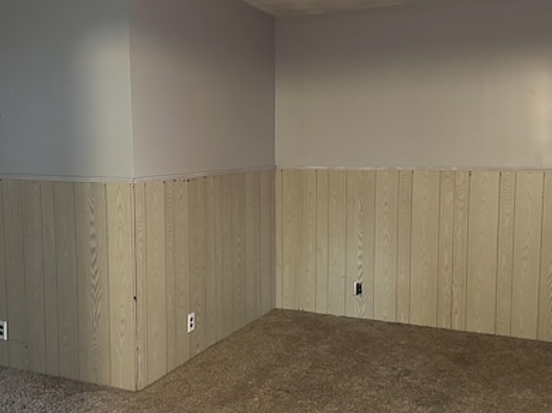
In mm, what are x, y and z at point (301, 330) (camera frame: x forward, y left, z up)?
(4188, -172, -854)

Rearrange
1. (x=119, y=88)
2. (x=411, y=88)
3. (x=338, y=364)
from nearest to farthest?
(x=119, y=88) < (x=338, y=364) < (x=411, y=88)

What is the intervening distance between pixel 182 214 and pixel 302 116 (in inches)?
60.0

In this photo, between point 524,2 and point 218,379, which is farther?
point 524,2

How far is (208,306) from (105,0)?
73.6 inches

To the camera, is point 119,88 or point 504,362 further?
point 504,362

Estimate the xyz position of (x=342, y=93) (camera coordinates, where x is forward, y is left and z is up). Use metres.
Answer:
(4.45, -0.48, 0.82)

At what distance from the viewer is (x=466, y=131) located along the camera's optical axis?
4.13 m

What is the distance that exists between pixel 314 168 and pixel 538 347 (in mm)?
1920

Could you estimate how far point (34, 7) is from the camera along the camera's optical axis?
10.5 feet

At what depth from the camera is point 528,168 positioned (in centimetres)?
397

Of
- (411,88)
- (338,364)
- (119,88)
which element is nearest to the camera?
(119,88)

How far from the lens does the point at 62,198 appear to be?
318cm

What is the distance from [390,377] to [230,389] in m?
0.89

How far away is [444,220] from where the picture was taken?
13.7ft

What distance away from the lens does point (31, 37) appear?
10.5ft

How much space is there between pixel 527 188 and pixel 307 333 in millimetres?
1709

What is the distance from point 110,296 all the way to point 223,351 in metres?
0.91

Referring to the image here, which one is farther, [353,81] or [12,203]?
[353,81]

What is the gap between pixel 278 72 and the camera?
4623mm

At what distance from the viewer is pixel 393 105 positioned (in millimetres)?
4307

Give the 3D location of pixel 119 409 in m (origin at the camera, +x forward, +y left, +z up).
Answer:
(2.88, 0.75, -0.97)

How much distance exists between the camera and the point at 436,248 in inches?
166
